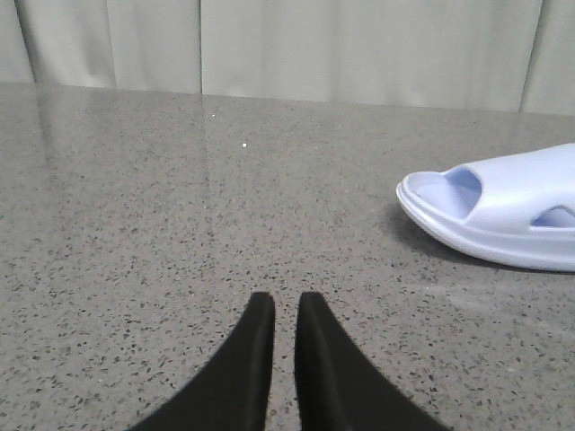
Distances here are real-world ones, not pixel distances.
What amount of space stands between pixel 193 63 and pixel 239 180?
0.295 m

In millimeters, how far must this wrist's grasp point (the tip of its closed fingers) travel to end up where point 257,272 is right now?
143

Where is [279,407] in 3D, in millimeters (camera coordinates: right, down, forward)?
(-3, 84, 180)

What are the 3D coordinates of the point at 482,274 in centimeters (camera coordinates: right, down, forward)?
(11.7, 4.6, 26.8)

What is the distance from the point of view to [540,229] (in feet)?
0.847

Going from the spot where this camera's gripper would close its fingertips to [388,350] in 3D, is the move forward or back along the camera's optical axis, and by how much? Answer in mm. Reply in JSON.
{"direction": "forward", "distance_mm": 93}

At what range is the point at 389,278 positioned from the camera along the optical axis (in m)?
0.259

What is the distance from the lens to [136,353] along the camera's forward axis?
0.658 ft

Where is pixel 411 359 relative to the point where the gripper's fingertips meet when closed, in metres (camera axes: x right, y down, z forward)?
(0.057, 0.041, 0.089)

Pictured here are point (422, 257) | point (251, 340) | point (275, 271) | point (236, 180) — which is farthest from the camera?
point (236, 180)

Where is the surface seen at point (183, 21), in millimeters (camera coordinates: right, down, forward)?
(-135, -228, 577)

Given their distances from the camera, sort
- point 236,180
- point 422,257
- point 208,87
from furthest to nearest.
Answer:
point 208,87 > point 236,180 > point 422,257

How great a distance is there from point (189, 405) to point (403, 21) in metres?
0.592

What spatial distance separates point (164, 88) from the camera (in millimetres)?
620

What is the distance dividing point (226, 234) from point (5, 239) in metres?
0.135

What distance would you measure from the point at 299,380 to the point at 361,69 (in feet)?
1.823

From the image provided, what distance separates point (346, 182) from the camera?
37.8 cm

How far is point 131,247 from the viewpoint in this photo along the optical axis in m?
0.276

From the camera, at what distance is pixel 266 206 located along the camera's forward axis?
1.088 ft

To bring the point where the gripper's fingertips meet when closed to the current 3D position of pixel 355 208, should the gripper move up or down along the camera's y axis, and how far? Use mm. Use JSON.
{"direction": "up", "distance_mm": 25}

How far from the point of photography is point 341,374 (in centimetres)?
7.6

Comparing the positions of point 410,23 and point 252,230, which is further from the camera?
point 410,23

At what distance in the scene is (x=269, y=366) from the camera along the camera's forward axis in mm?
87

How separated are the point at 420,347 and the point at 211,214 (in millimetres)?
169

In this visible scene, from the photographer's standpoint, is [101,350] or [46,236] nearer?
[101,350]

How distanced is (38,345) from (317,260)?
151mm

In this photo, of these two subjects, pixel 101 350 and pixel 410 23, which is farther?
pixel 410 23
